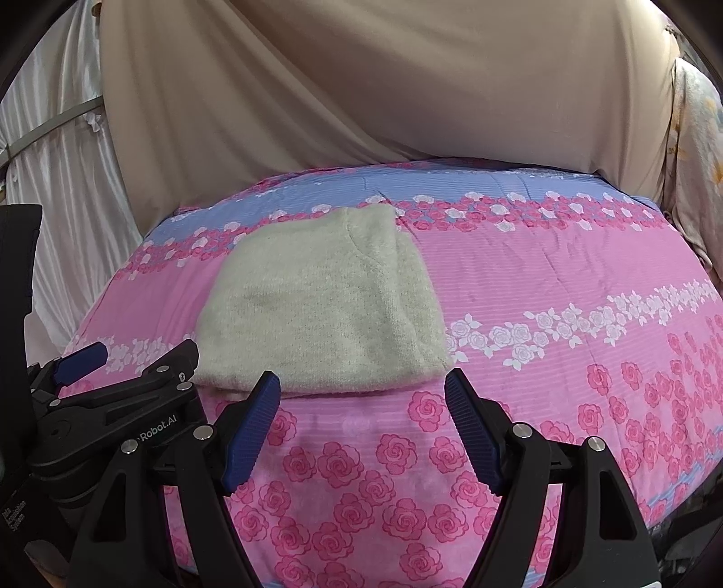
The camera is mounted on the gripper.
### How far off is the spot at (453,463) from the spot at (356,216)? I need it in inches.
11 inches.

### Estimate the true distance between the spot at (291,389) and the spot at (332,198). I need it in inches.
16 inches.

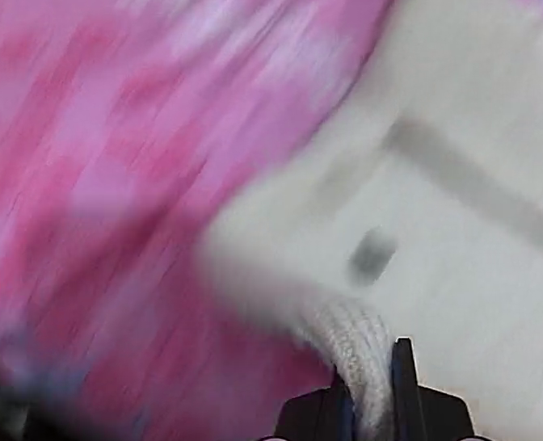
### How far off is the spot at (82,182) from the spot at (303,243)? I need it in inches.
5 inches.

### Estimate the true distance between the spot at (185,239) and the spot at (130,349). I need it in inches.
3 inches.

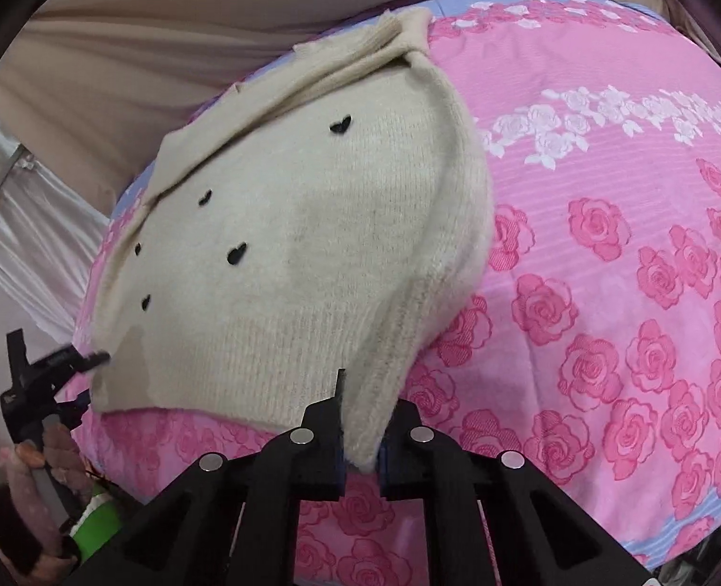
### How far off is the spot at (593,326) from the spot at (340,89)? I need it in inches.
12 inches.

### Estimate the true distance between the spot at (462,252) and the spot at (439,377). I need it in inches.
2 inches.

